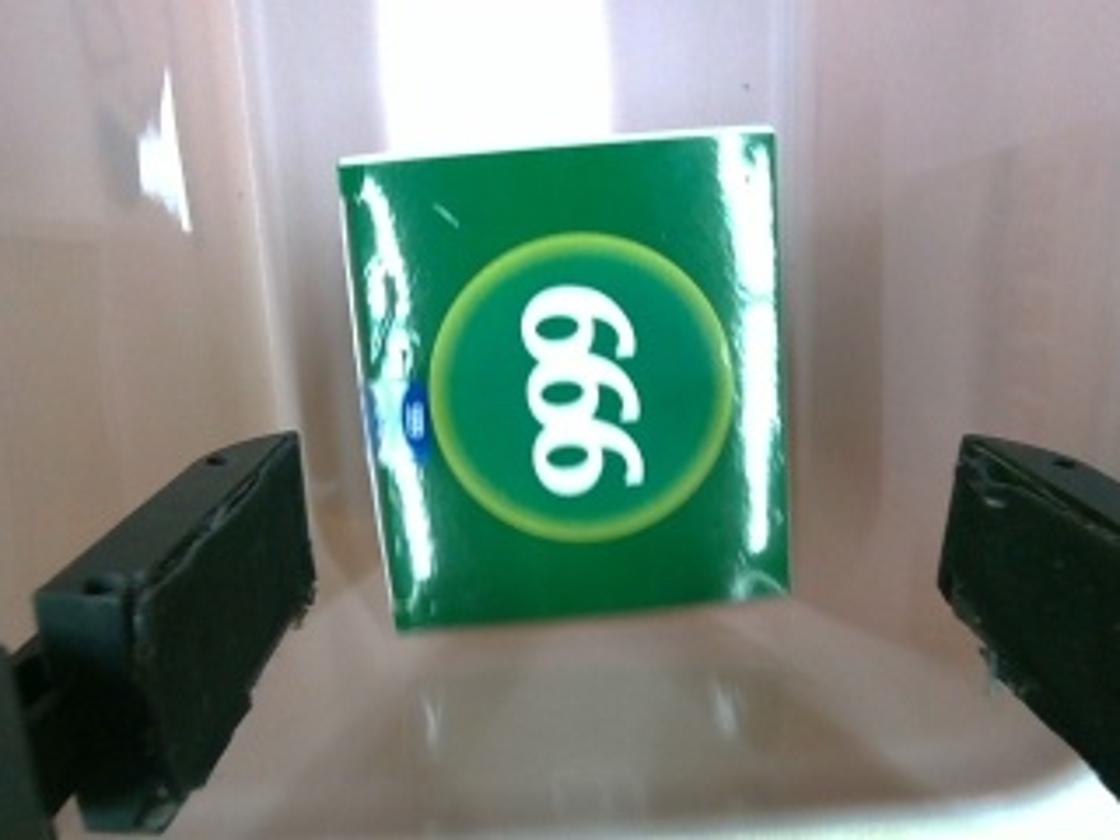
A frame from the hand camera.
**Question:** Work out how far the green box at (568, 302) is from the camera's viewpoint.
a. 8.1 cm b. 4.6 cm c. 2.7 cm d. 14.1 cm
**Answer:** d

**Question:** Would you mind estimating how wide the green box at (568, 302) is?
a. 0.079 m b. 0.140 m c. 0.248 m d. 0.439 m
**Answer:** a

